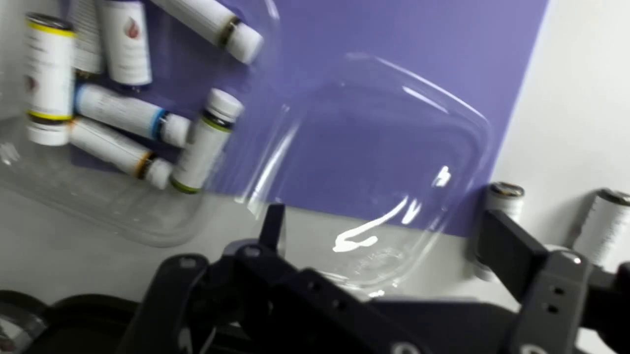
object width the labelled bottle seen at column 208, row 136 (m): 0.025
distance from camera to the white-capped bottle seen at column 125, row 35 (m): 0.224
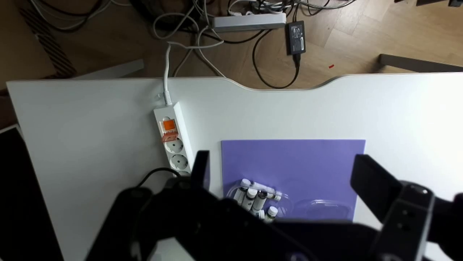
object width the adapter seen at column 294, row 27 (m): 0.079
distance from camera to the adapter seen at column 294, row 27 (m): 1.147
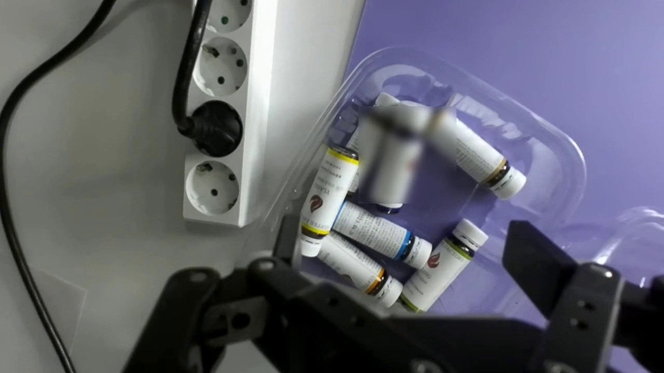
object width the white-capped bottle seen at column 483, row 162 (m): 0.024
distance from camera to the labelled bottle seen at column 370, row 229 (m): 0.276
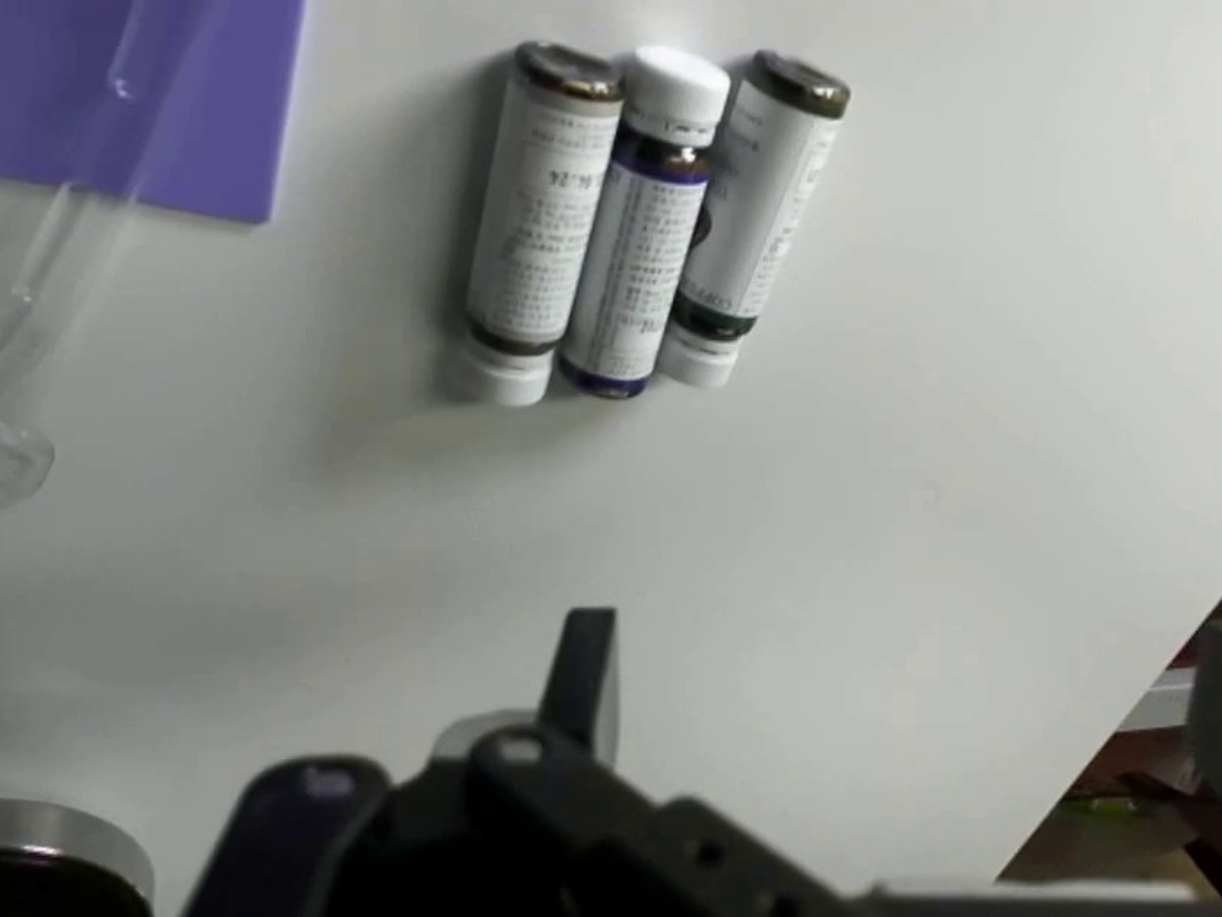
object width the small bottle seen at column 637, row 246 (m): 0.022
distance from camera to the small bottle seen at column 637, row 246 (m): 0.245
